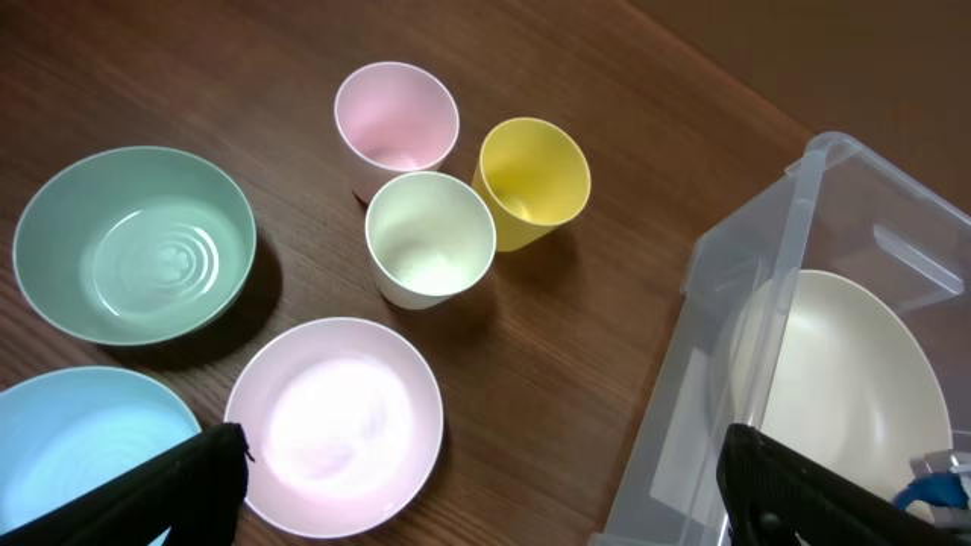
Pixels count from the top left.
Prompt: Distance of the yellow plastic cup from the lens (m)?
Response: I'd estimate 0.377 meters.

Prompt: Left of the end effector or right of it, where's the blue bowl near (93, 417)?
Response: left

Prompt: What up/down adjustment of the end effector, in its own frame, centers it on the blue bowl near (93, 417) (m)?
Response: It's 0.124 meters down.

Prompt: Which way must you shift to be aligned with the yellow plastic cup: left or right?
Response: Right, no doubt.

